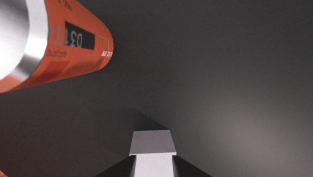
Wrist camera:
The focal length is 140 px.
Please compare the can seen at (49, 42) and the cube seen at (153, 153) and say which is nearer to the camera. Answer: The can
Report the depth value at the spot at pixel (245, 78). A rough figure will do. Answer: 19cm
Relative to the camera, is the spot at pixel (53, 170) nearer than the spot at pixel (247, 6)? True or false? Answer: False
